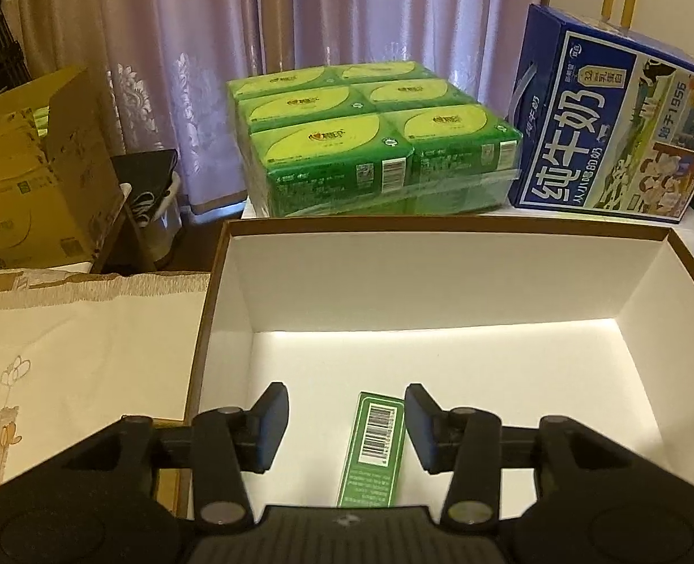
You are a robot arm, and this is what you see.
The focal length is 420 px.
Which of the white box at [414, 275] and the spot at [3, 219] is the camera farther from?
The spot at [3, 219].
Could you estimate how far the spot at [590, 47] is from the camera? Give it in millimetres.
311mm.
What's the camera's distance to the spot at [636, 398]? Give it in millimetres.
296mm.
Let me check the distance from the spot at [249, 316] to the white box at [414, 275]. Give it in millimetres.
129mm.
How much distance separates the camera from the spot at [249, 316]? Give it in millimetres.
320mm.
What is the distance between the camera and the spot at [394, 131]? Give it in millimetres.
382mm.
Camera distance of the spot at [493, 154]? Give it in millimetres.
395mm.
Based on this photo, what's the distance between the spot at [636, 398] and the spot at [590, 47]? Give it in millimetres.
328mm.
